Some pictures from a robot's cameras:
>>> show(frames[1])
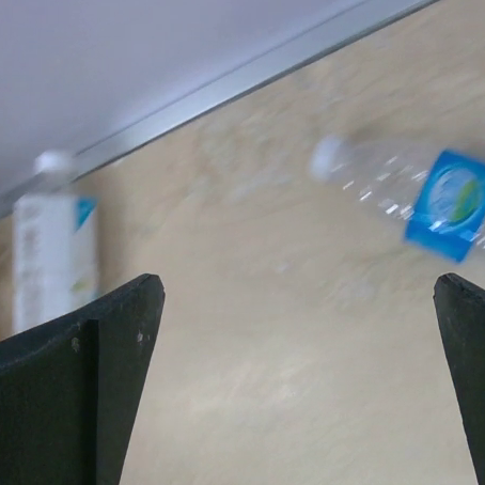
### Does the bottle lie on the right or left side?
Right

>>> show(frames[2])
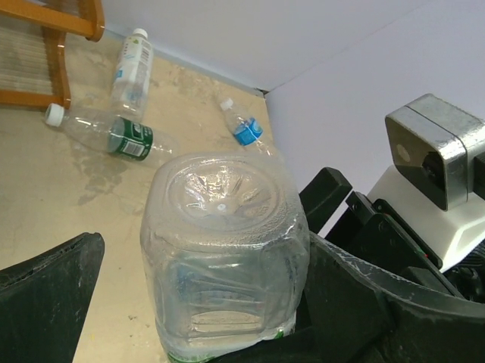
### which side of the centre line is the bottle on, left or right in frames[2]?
Left

